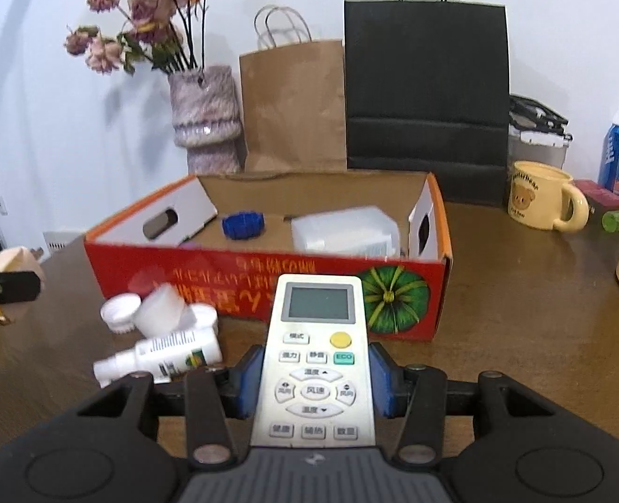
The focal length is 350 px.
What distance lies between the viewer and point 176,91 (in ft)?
1.82

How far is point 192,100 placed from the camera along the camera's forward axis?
21.81 inches

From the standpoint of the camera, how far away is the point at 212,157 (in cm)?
62.0

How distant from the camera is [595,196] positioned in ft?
1.41

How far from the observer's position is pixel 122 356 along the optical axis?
21.2cm

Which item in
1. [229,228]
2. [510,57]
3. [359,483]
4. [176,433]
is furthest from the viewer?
[510,57]

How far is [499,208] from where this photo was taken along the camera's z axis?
48.0 cm

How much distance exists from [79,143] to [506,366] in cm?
110.3

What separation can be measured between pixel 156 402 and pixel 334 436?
5.5 centimetres

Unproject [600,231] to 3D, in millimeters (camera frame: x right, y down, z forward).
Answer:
(441, -38, 393)

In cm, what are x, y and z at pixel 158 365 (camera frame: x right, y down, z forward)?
(-10.2, 7.5, 21.0)

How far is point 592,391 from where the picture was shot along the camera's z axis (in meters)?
0.17

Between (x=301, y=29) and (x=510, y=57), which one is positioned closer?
(x=510, y=57)

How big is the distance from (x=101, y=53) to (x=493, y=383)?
0.67m

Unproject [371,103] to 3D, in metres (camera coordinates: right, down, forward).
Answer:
(0.093, -0.226, 0.492)

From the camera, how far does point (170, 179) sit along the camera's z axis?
79.5 cm

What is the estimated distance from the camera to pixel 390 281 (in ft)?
0.73

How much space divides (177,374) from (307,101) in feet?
1.60

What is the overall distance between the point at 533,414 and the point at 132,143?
3.054 feet

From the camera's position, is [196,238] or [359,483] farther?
[196,238]

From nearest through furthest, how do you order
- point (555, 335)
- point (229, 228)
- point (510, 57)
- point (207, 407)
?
point (207, 407) < point (555, 335) < point (229, 228) < point (510, 57)

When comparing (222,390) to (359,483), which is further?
(222,390)

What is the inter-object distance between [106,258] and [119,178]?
68.2 cm
